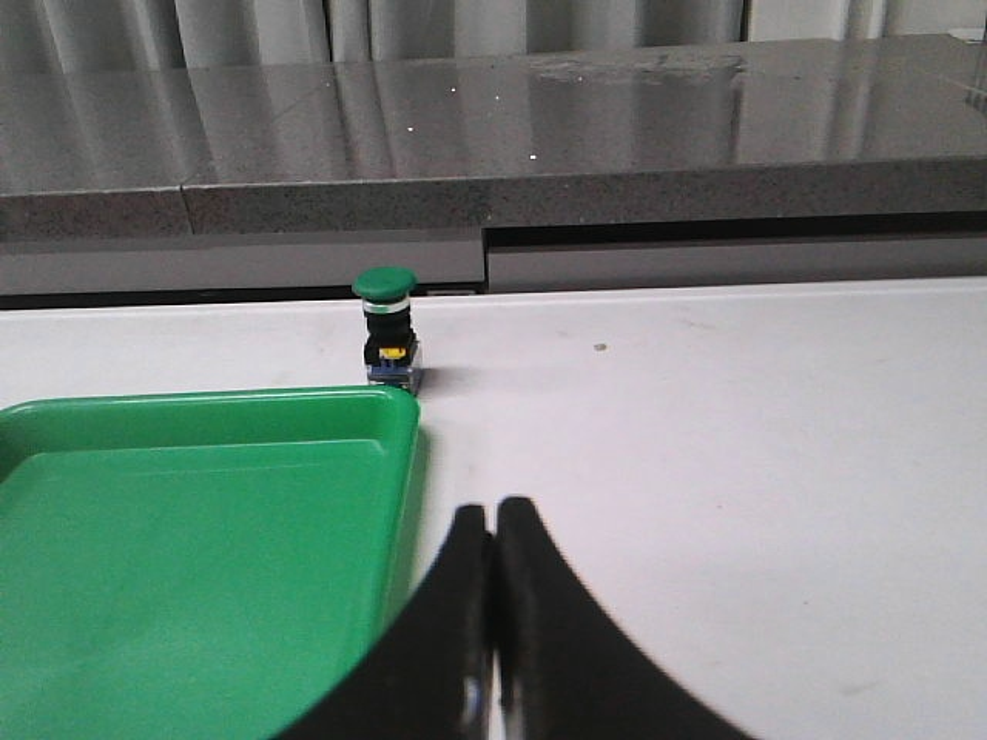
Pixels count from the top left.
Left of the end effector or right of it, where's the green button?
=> Relative to the end effector, the green button falls on the left.
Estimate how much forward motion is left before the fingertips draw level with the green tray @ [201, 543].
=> Along the gripper's pointing direction, the green tray lies ahead of the fingertips by 8.6 inches.
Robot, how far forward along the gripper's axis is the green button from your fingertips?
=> Along where the gripper points, the separation between its tips and the green button is 13.3 inches.
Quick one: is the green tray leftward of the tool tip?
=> yes
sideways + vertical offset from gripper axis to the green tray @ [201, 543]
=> The sideways and vertical offset from the gripper's axis to the green tray @ [201, 543] is 5.7 inches left and 5.8 inches down.
